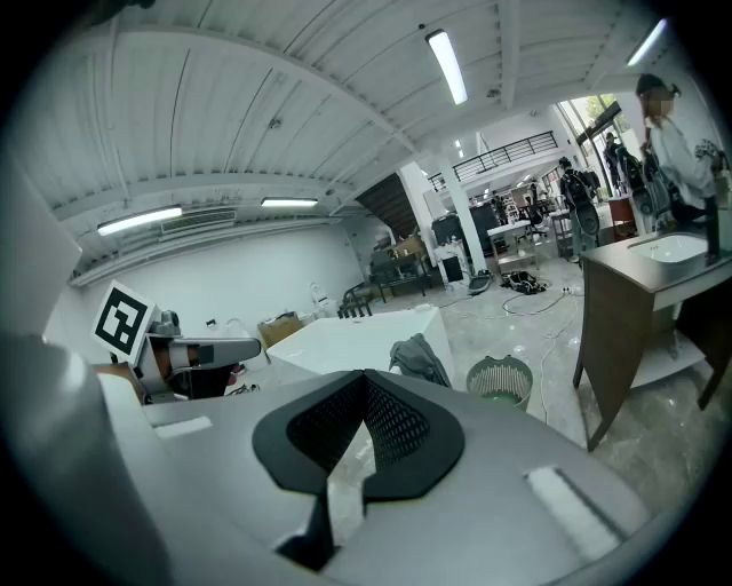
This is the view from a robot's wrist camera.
What is the depth value of the surface at (319, 340) in metres?
=> About 1.76 m
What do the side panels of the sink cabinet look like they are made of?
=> They look like they are made of dark brown wood.
Could you estimate how far the surface at (360, 172) is from the camera in metres?
=> About 3.22 m
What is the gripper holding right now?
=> Nothing, it's empty.
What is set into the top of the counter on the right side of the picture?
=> It is a white sink basin.
Check which of the surface at (431, 211) and the cloth @ (418, 357) is farther from the camera.
=> The surface at (431, 211)
